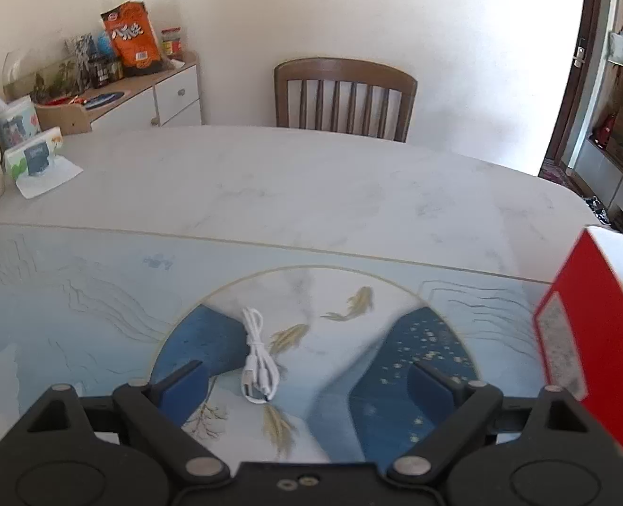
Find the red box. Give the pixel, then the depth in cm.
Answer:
[601, 362], 16.3 cm

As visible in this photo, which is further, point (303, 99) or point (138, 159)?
point (303, 99)

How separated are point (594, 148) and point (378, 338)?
2.936 meters

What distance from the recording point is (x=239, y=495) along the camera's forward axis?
0.045 metres

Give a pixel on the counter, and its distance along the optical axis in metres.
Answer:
[298,197], 0.404 metres

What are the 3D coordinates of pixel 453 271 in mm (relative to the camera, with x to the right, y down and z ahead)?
(136, 16, 319)

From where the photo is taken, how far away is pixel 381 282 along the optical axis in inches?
11.98

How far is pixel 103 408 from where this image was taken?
0.071 meters

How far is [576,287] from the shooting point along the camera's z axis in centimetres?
21.2

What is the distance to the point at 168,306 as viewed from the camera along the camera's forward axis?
27.5 cm

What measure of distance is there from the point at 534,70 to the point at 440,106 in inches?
14.78

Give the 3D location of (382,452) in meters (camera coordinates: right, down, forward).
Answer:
(0.045, 0.124, 0.191)

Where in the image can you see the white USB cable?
[257, 356]

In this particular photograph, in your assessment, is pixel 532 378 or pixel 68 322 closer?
pixel 532 378

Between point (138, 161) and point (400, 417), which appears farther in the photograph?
point (138, 161)

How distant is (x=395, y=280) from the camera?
308mm

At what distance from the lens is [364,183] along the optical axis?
434mm

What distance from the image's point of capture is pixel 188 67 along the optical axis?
3.245 feet

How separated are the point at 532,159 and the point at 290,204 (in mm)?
1142
